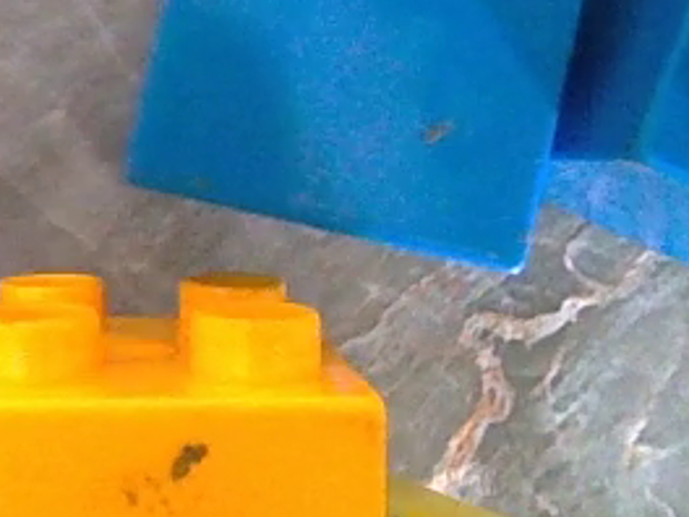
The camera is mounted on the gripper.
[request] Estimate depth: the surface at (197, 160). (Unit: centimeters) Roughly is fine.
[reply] 8 centimeters.
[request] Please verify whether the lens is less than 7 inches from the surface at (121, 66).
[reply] Yes.
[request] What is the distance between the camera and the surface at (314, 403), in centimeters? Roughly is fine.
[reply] 7 centimeters.
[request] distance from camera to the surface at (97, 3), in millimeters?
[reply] 103 millimeters.
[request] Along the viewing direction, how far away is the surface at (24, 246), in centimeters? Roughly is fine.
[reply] 10 centimeters.
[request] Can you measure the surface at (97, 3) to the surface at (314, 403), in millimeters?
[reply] 54 millimeters.
